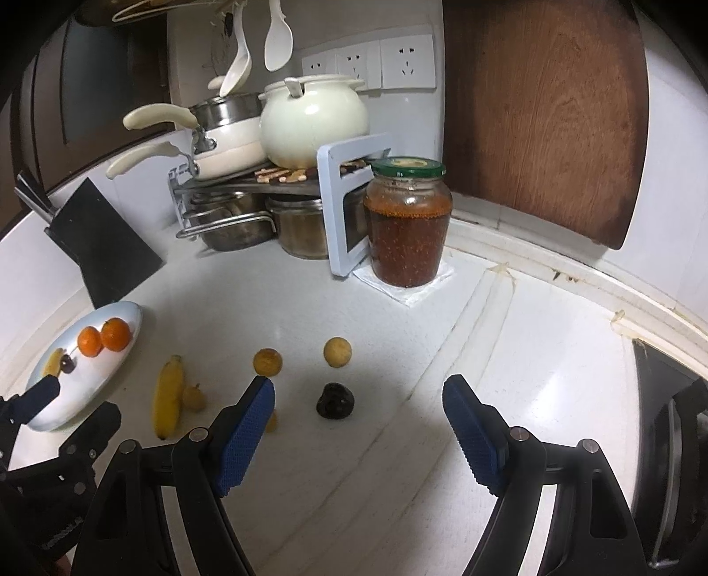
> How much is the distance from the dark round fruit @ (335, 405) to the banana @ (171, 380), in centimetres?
Somewhere around 16.5 centimeters.
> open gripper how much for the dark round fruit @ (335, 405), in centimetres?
2.7 centimeters or so.
